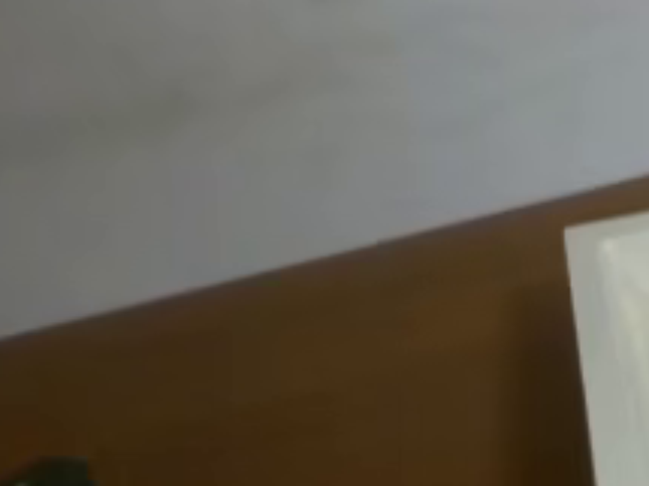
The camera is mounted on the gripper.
range to the spot at (200, 406): 55.6 centimeters
lens-to-spot at (617, 161) distance: 62.9 centimeters
the spot at (182, 409) distance to camera: 55.9 centimeters
the spot at (155, 173) observed depth: 65.9 centimeters
